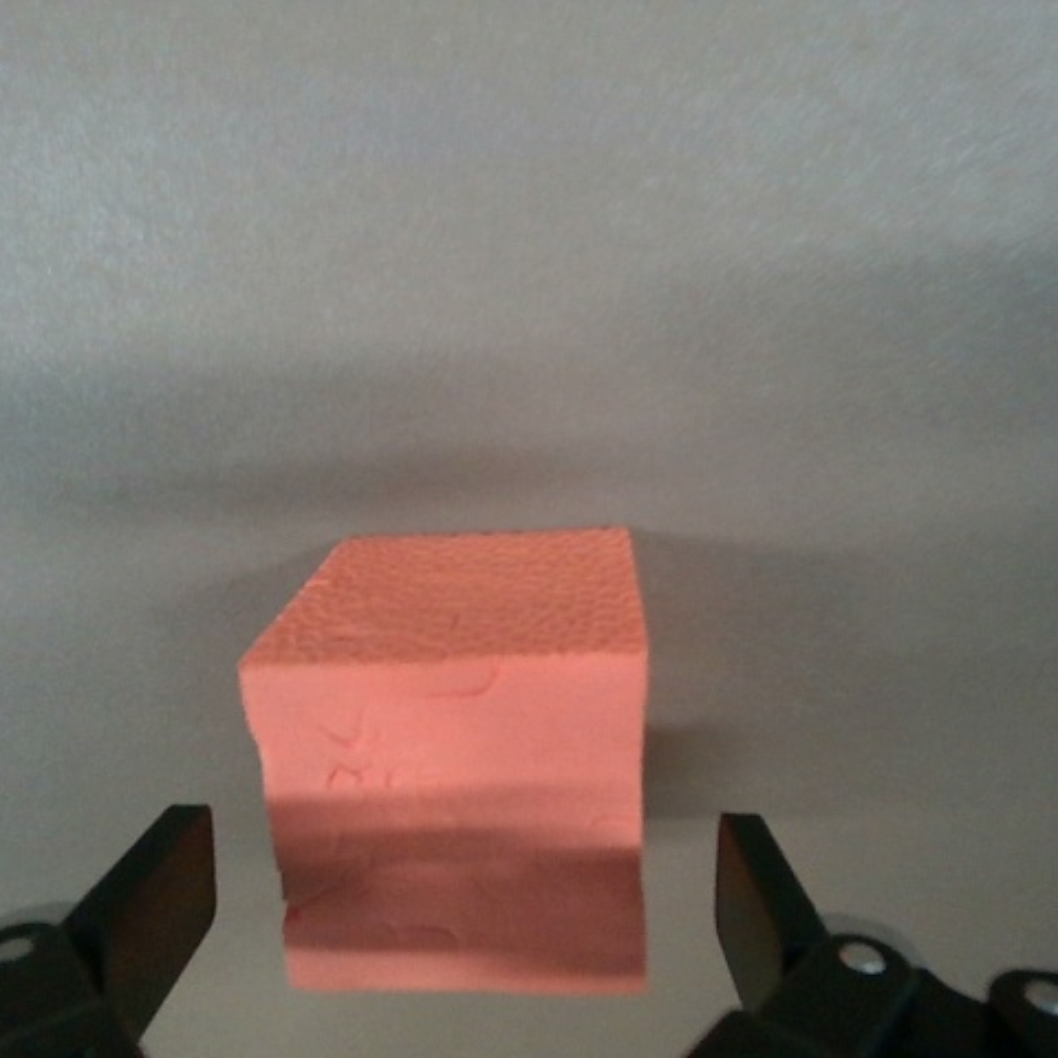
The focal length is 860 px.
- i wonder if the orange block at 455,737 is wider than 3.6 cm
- yes
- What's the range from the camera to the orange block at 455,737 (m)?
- 0.119 m
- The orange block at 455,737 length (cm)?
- 8.0 cm
